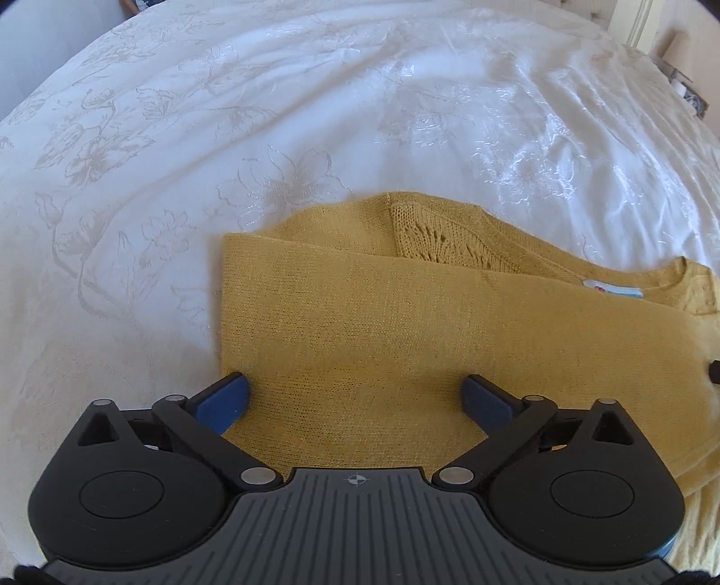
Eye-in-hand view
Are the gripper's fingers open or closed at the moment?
The gripper is open, with a clear gap between its two fingers.
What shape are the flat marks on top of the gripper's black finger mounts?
They are oval.
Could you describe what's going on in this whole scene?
A mustard yellow knit garment lies on a shiny white bedspread with a floral pattern. A black gripper with blue inner pads reaches in from the bottom of the view, its two fingers spread apart over the garment.
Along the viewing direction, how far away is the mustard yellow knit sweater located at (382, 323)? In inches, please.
5.3
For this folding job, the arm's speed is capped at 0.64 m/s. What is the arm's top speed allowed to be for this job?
0.64 m/s
